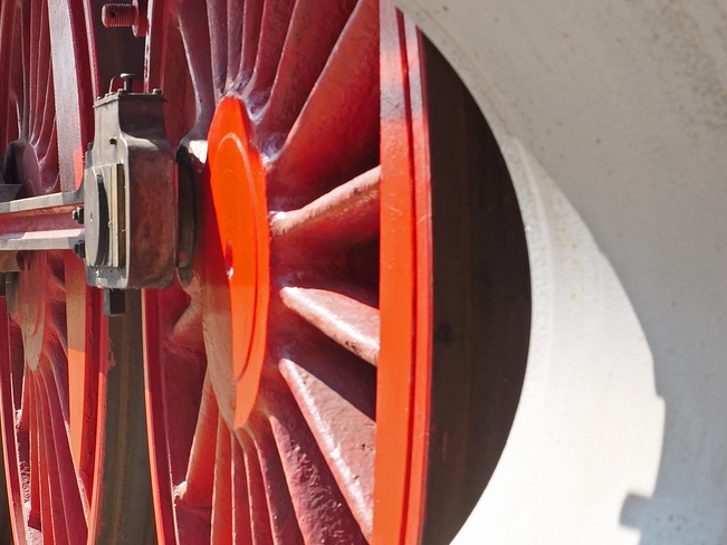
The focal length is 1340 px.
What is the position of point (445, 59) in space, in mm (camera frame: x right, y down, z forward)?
(112, -291, 1845)

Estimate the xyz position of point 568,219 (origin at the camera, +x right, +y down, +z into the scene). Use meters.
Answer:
(0.23, -0.06, 1.49)

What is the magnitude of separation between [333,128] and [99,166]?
2.29ft

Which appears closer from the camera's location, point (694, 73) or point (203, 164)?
point (694, 73)

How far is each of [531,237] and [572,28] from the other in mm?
367

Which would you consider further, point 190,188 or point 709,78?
point 190,188

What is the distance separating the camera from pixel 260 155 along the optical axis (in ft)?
7.95

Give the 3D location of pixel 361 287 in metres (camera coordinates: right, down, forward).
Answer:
(0.00, 0.03, 2.33)

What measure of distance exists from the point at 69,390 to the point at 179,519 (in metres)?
0.95

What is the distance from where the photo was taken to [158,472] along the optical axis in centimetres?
308

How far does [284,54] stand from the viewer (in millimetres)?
2414

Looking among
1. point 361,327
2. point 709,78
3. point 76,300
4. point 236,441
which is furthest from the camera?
point 76,300

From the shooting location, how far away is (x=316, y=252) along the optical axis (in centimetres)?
233

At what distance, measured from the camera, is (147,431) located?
322 cm

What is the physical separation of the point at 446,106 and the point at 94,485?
2.01 m

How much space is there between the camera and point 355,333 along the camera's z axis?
2116 millimetres

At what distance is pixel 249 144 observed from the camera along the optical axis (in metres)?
2.48

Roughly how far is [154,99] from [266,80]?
39cm

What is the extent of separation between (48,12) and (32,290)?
33.3 inches

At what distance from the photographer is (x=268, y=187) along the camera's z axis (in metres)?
2.39

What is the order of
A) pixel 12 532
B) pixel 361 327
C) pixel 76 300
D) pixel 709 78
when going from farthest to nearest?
pixel 12 532, pixel 76 300, pixel 361 327, pixel 709 78

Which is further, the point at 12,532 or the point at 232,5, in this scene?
the point at 12,532

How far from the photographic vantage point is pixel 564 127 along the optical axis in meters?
1.42
